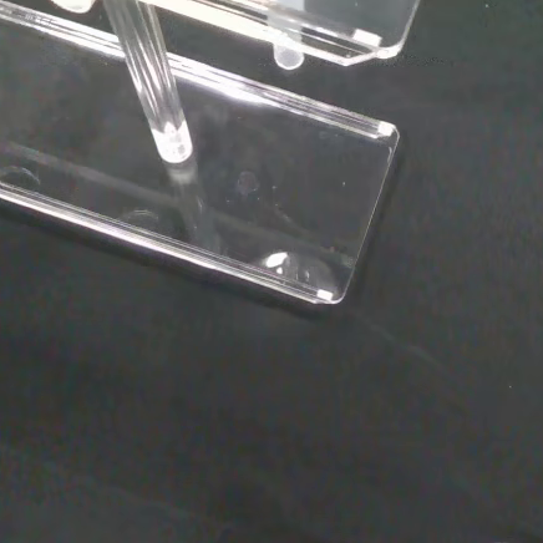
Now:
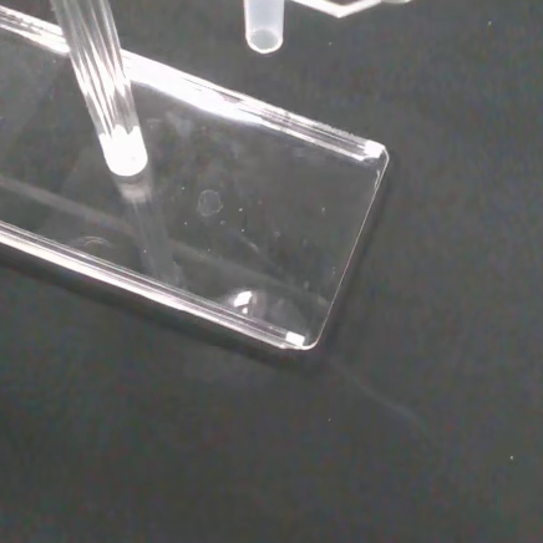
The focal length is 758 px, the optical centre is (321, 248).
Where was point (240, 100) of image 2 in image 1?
[269, 90]
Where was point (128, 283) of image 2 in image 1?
[179, 252]
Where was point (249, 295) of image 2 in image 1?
[283, 258]
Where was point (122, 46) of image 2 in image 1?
[163, 46]
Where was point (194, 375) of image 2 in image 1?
[242, 328]
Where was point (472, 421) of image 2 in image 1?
[476, 358]
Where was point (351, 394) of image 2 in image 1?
[373, 339]
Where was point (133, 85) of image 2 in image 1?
[177, 85]
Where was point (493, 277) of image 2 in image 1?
[493, 235]
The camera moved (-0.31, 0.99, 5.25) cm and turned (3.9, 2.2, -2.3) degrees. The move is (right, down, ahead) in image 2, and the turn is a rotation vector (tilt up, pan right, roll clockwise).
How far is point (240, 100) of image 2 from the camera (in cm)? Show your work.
Match in image 1: (269, 90)
Lens distortion: small
Corrected for the turn = (269, 90) rotated by (-3.9, -2.2, 2.3) degrees = (246, 140)
Disparity in y = 140 - 100 = 40 px
Pixels from centre = 140 - 248 = -108 px
Depth = (focal length * move down - pixels from centre * move ahead) / disparity = (758 * 0.99 - (-108) * 5.25) / 40 = (750.42 - (-567)) / 40 = 1317.42 / 40 = 32.9 cm
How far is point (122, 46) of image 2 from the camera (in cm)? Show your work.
Match in image 1: (163, 46)
Lens distortion: small
Corrected for the turn = (163, 46) rotated by (-3.9, -2.2, 2.3) degrees = (142, 92)
Disparity in y = 92 - 46 = 46 px
Pixels from centre = 92 - 248 = -156 px
Depth = (focal length * move down - pixels from centre * move ahead) / disparity = (758 * 0.99 - (-156) * 5.25) / 46 = (750.42 - (-819)) / 46 = 1569.42 / 46 = 34.1 cm
